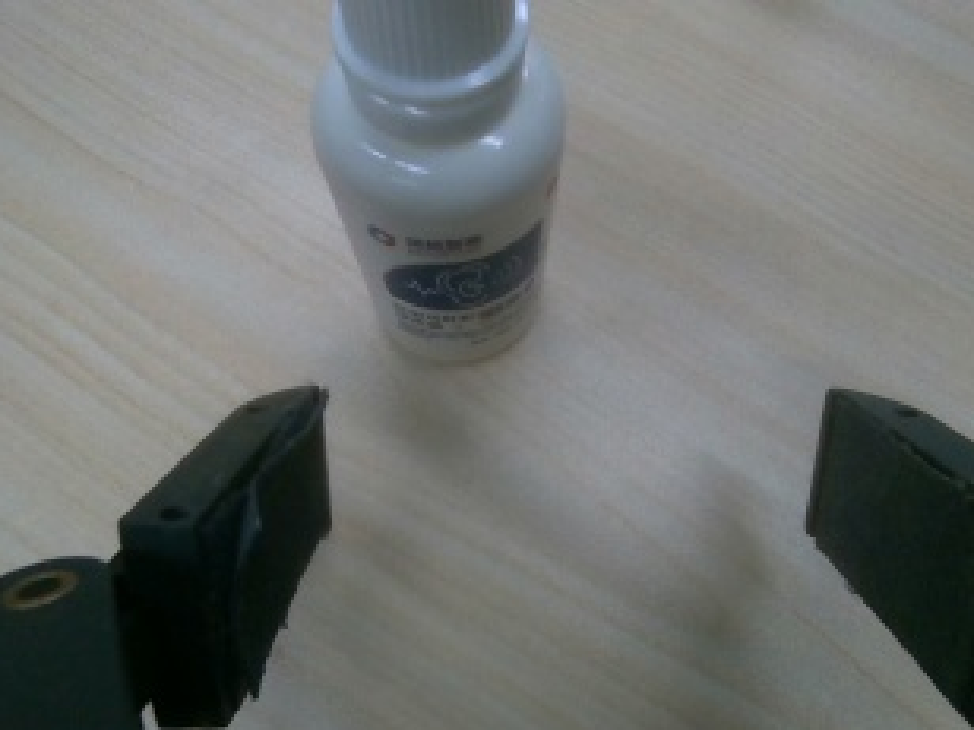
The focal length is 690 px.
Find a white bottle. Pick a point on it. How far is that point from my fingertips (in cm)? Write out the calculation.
Where the fingertips would meet: at (559, 419), depth ≈ 11.2 cm
White bottle: at (444, 191), depth ≈ 7.5 cm
Forward = object depth − fingertip depth = 7.5 − 11.2 = -3.7 cm
Right of the fingertips ≈ -1.5 cm
Down from the fingertips ≈ -2.7 cm
Straight-line distance = √(forward² + right² + down²) = √((-3.7)² + (-1.5)² + (-2.7)²) = 4.8 cm
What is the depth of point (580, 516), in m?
0.117
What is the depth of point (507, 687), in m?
0.108
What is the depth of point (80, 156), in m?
0.137
